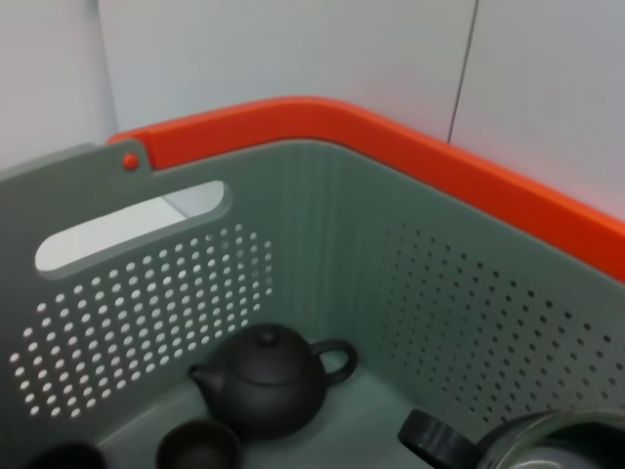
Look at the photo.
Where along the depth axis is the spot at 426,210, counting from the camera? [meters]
Its depth is about 0.330m.
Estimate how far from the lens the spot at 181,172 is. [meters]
That's 0.329m.
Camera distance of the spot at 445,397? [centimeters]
Depth: 38.2cm.
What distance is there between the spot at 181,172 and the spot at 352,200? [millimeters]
Around 106mm, point to point.
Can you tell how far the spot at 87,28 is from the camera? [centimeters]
About 57.9cm.
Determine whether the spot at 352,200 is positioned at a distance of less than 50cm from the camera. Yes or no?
yes
